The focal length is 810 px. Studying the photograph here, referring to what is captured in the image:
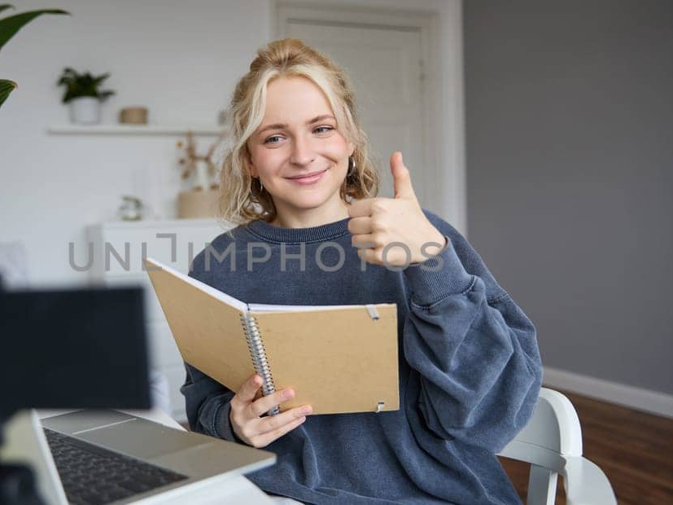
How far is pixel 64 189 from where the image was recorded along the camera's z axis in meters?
3.69

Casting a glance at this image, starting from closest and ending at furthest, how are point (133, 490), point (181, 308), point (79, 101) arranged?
point (133, 490) < point (181, 308) < point (79, 101)

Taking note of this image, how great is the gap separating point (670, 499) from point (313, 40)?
9.28 ft

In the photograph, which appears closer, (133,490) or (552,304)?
(133,490)

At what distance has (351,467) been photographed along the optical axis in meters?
1.14

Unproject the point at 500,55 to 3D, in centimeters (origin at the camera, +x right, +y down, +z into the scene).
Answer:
(86, -104, 441)

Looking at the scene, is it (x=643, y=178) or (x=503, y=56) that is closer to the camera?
(x=643, y=178)

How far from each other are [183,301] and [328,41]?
361 centimetres

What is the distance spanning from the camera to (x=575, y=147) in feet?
13.1

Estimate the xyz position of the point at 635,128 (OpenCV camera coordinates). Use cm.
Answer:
(129, -54, 369)

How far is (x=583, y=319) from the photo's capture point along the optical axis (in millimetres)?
4037

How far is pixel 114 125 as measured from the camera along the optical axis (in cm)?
371

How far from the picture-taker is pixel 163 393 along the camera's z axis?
208 centimetres

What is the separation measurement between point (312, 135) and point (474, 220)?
11.7ft

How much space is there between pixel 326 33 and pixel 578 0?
1.26 metres

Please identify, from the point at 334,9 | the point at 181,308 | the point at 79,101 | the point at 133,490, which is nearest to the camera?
the point at 133,490

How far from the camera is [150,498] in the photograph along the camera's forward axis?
2.50 feet

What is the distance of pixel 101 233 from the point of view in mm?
3508

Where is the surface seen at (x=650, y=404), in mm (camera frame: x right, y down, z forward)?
(1361, 663, 3696)

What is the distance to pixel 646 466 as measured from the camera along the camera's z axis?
294cm

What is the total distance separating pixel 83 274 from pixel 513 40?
2.49 meters

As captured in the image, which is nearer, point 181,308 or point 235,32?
point 181,308

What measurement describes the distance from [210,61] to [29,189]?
1.11 meters
